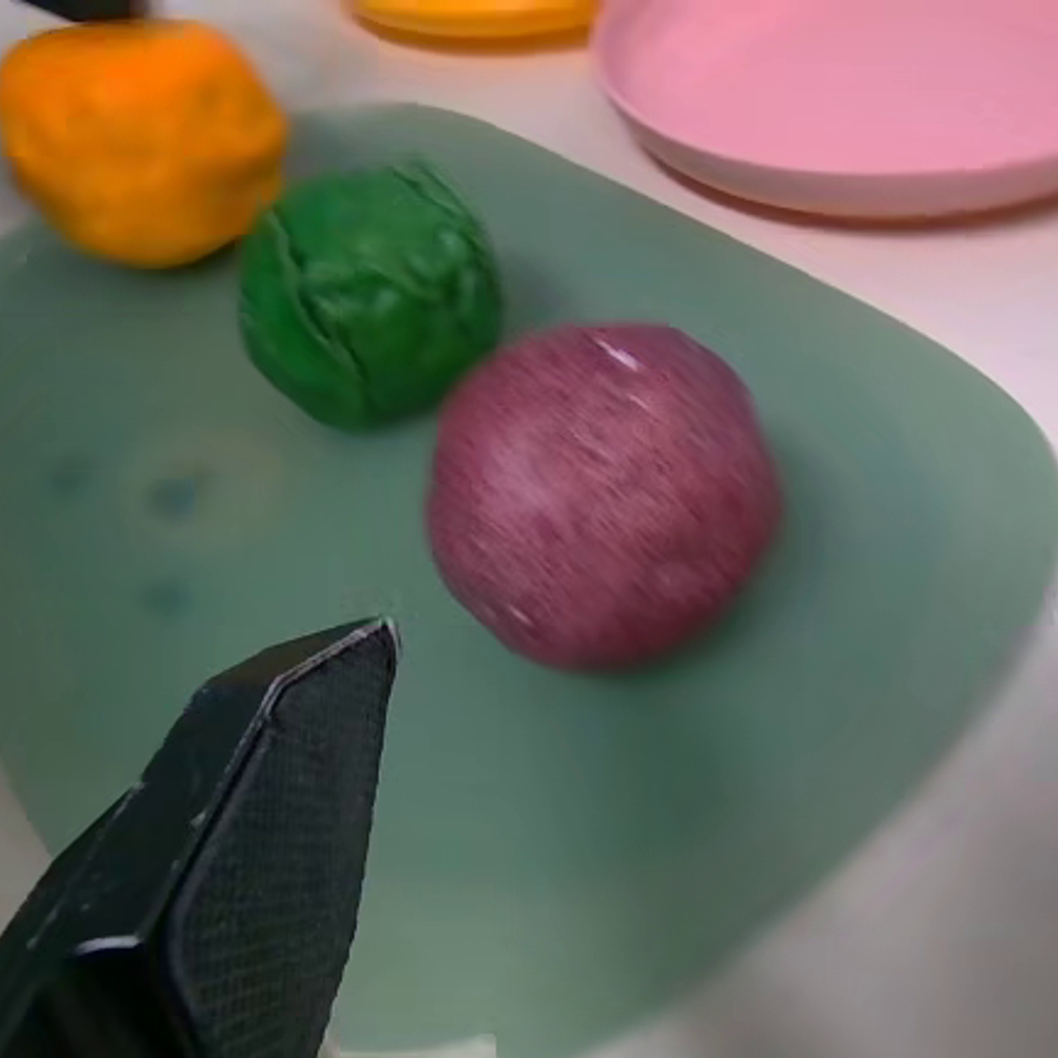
Which direction, right or left, gets the pink plate at column 834, row 108 over to the dark red ball at column 607, row 499?

left

Which way does the dark red ball at column 607, row 499 have to go in the picture to reach the dark green ball at column 367, row 269? Up or down?

up

I'm trying to figure out the layout here. Is the dark green ball at column 367, row 269 on the left or the right of the pink plate at column 834, row 108 in the photo?

left

Would a robot that picked up the pink plate at column 834, row 108 and carried it to the dark red ball at column 607, row 499 need to move it farther from the camera or closer to the camera?

closer

To get to the dark red ball at column 607, row 499, does the pink plate at column 834, row 108 need to travel up or down in the frame?

down

